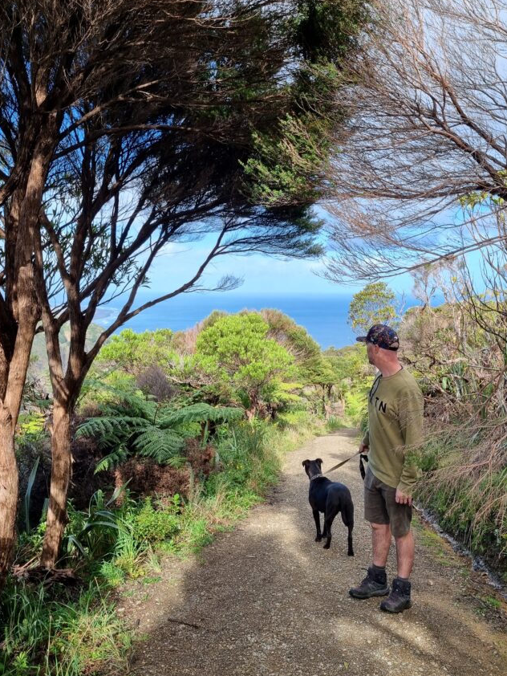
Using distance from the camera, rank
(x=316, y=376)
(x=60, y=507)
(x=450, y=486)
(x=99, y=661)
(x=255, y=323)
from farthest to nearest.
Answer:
(x=316, y=376)
(x=255, y=323)
(x=450, y=486)
(x=60, y=507)
(x=99, y=661)

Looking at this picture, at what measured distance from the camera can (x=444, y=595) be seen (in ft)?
14.3

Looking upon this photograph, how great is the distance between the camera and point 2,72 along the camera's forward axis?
388cm

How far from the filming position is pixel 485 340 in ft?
22.9

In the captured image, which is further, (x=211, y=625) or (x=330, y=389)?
(x=330, y=389)

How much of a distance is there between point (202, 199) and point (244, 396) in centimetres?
689

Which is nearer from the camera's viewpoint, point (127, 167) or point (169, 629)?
point (169, 629)

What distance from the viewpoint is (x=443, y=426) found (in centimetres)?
537

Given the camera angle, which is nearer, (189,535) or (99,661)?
(99,661)

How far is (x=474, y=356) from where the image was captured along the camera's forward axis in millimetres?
6999

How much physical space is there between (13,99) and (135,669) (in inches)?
172

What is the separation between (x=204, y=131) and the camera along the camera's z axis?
17.2ft

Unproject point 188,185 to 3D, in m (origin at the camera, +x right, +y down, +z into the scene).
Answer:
(-0.74, -1.72, 5.98)

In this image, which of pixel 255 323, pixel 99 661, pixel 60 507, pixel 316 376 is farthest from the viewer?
pixel 316 376

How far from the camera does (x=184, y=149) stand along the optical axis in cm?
587

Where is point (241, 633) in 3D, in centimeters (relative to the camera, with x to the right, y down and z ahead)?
(-8, 206, 382)

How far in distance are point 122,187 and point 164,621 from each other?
4.18 metres

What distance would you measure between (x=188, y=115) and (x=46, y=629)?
178 inches

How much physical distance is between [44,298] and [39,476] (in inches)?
77.1

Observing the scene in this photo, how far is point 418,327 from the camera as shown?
10524mm

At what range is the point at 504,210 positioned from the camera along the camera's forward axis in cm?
470

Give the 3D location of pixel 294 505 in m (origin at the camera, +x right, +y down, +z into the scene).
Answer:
(0.54, 2.18, 7.03)

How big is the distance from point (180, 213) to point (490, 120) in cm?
341
